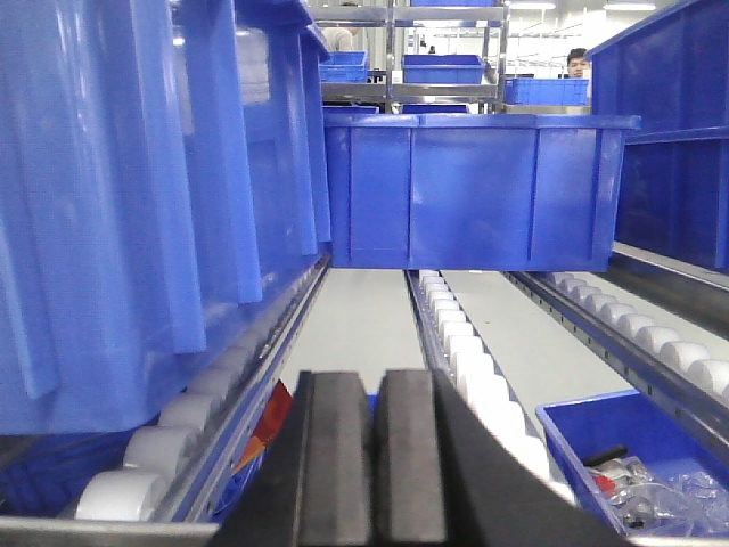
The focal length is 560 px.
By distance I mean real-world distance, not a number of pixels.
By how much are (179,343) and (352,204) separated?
433 millimetres

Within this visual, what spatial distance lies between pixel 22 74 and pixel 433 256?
0.506m

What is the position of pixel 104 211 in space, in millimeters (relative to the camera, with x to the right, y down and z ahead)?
(-88, -15, 192)

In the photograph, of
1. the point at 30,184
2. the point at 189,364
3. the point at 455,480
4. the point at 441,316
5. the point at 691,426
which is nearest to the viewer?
the point at 455,480

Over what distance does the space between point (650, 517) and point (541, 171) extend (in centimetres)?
63.3

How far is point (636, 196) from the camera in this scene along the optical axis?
75.7 cm

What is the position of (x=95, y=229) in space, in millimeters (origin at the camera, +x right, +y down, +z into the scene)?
(-90, -9, 191)

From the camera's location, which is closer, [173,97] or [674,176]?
[173,97]

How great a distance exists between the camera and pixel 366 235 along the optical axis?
65.2 centimetres

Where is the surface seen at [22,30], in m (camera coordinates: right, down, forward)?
(-0.107, -0.071, 0.178)

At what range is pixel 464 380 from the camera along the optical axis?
34.2cm

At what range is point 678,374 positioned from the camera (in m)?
0.377

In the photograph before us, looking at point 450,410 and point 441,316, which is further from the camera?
point 441,316

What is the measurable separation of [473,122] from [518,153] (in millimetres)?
60

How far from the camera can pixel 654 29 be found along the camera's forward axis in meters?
0.736

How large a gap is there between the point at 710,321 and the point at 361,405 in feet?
1.629

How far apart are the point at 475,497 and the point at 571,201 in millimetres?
599

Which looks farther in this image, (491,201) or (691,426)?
(491,201)

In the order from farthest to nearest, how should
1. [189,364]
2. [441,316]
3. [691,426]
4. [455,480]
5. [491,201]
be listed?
[491,201]
[441,316]
[691,426]
[189,364]
[455,480]

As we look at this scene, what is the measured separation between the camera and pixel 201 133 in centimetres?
25.9

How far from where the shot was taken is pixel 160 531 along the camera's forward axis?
0.569ft

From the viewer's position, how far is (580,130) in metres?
0.602

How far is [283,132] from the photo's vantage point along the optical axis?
16.05 inches
